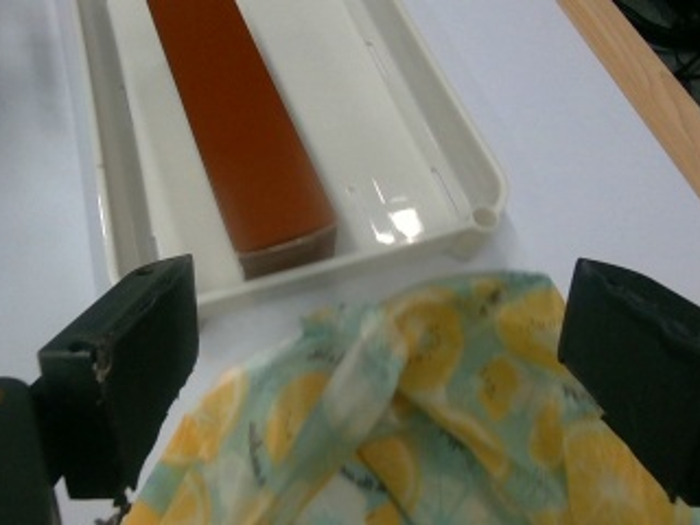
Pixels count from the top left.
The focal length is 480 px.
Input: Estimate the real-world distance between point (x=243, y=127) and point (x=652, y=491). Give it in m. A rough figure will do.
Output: About 0.23 m
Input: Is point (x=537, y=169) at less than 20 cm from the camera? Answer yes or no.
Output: No
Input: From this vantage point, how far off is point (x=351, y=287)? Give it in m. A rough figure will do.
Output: About 0.26 m
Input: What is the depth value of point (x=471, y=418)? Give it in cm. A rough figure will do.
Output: About 21 cm
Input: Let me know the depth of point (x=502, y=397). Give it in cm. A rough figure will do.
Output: About 22 cm
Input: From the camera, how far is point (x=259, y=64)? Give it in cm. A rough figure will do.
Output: About 25 cm
